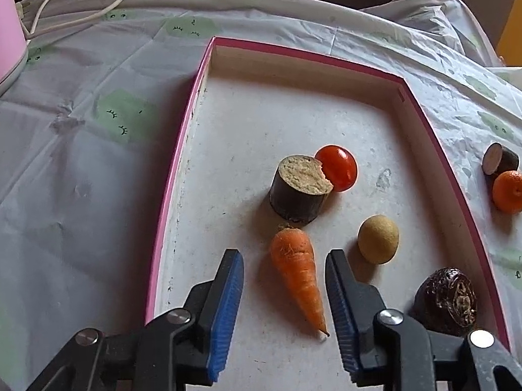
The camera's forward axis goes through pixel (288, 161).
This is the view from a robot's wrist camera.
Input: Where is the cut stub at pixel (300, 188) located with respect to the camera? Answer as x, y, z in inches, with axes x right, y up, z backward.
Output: (0.4, -0.3, -6.6)
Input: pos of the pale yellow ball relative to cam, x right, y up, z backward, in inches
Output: (2.1, -1.3, -6.5)
